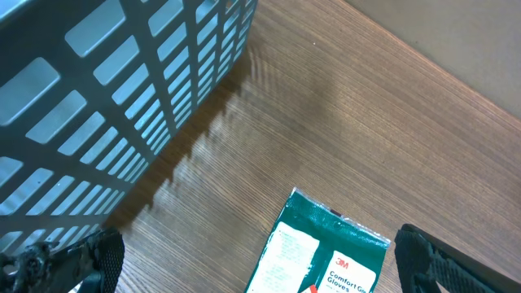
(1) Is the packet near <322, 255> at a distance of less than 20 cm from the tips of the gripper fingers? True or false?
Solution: False.
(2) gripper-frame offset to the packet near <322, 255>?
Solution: Right 7.1 cm, down 17.3 cm and forward 14.6 cm.
